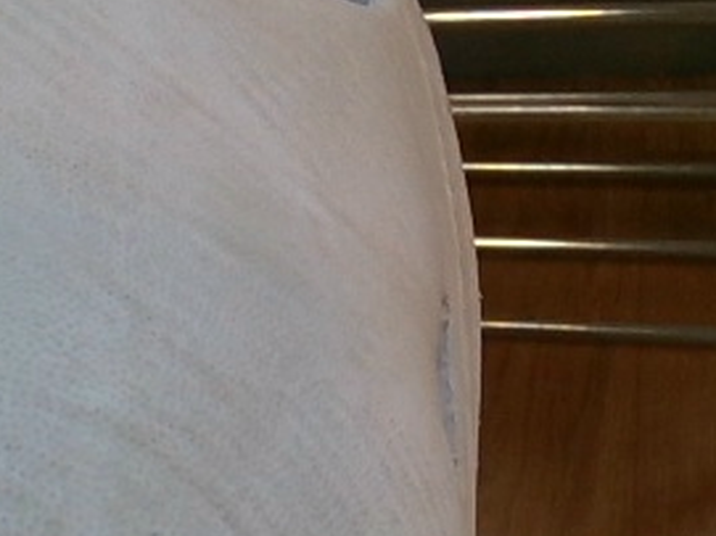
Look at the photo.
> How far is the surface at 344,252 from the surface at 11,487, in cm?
~3.0 cm
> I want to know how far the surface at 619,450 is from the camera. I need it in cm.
~59.8 cm
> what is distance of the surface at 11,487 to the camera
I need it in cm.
~5.9 cm
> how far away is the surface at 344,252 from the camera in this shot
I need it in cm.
~7.8 cm
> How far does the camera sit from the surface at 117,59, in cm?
~7.6 cm
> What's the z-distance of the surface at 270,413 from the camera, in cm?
~6.7 cm
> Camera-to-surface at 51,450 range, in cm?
~6.0 cm
